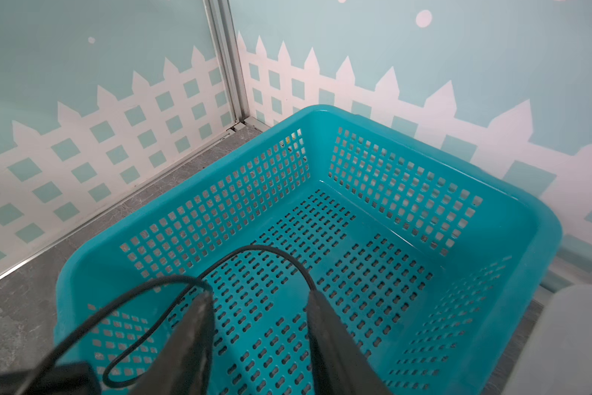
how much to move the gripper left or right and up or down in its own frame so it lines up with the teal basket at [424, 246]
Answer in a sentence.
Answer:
To line the gripper up with the teal basket at [424, 246] in its own frame, it should move 7.4 inches to the right and 4.6 inches down.
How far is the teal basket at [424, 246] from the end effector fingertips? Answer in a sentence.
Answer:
Measured at the fingertips, my distance to the teal basket at [424, 246] is 10.6 inches.
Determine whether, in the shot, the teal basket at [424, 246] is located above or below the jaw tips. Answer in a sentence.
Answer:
The teal basket at [424, 246] appears above the jaw tips in the shot.
